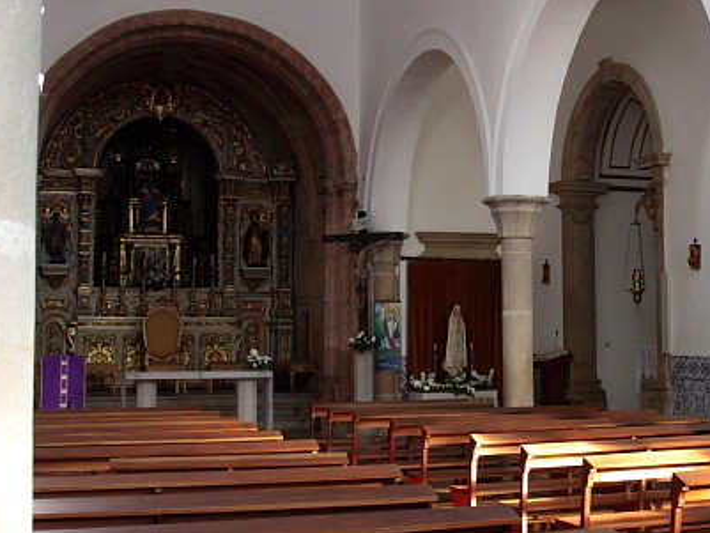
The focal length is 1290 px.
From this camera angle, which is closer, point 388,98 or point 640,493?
point 640,493

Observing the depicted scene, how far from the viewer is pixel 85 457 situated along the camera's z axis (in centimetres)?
678

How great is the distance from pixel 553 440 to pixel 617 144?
918 cm

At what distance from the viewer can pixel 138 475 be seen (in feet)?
19.8

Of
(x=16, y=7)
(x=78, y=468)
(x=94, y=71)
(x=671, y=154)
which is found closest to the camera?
(x=16, y=7)

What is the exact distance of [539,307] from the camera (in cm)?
1673

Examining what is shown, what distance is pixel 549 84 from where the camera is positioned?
1108 centimetres

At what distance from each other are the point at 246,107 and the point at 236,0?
320cm

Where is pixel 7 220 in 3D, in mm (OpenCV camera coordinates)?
(-652, -90, 2528)

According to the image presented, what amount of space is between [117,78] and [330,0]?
12.3 feet

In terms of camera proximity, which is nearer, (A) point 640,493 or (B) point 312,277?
(A) point 640,493

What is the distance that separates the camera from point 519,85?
11067mm

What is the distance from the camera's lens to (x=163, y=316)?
1736cm

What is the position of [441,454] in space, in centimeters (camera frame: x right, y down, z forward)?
(72, 155, 1072)

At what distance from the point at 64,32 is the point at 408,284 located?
4894 mm

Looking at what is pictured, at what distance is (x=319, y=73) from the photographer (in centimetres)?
1547

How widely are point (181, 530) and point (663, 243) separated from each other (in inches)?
426

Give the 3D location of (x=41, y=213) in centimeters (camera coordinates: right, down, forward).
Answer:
(-419, -73, 1792)

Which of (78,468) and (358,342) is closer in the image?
(78,468)

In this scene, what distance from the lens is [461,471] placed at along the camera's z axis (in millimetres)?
9672

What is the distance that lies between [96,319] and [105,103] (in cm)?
296

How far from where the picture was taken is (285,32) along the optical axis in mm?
15393

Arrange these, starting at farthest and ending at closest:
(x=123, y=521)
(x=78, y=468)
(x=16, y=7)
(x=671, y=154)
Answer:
(x=671, y=154) → (x=78, y=468) → (x=123, y=521) → (x=16, y=7)
